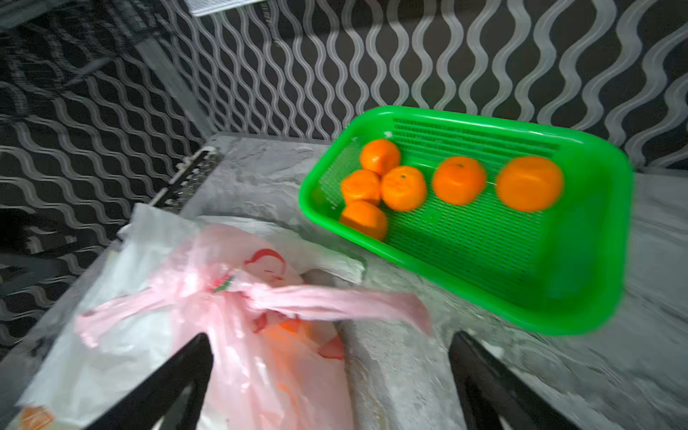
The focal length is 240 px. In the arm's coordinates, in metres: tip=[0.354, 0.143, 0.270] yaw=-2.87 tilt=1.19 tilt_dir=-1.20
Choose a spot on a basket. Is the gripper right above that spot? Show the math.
Basket: at (536, 266)
Where the gripper would land: (386, 404)
Gap right in the picture ~ 0.221 m
Gap up in the picture ~ 0.138 m
Picture right, in the arm's axes = (cos(yaw), sin(yaw)) = (cos(-2.87), sin(-2.87)) = (-0.963, -0.268)
Picture up, in the arm's axes = (-sin(yaw), cos(yaw)) = (0.268, -0.963)
Move = gap right * picture right + gap up * picture up = 0.221 * (-0.963, -0.268) + 0.138 * (0.268, -0.963) = (-0.176, -0.192) m
New position = tip + move = (0.354, 0.143) + (-0.176, -0.192) = (0.178, -0.049) m
Distance to move = sqrt((-0.176)**2 + (-0.192)**2) = 0.260 m
Lined up (within 0.02 m)? 0.260 >= 0.02, so no
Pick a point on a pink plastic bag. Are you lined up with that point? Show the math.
Pink plastic bag: at (278, 378)
Where the gripper would land: (386, 404)
Gap right in the picture ~ -0.082 m
Gap up in the picture ~ 0.009 m
Picture right, in the arm's axes = (cos(yaw), sin(yaw)) = (cos(-2.87), sin(-2.87)) = (-0.963, -0.268)
Picture up, in the arm's axes = (-sin(yaw), cos(yaw)) = (0.268, -0.963)
Move = gap right * picture right + gap up * picture up = -0.082 * (-0.963, -0.268) + 0.009 * (0.268, -0.963) = (0.081, 0.013) m
New position = tip + move = (0.354, 0.143) + (0.081, 0.013) = (0.435, 0.156) m
Distance to move = sqrt(0.081**2 + 0.013**2) = 0.082 m
Lined up (within 0.02 m)? 0.082 >= 0.02, so no
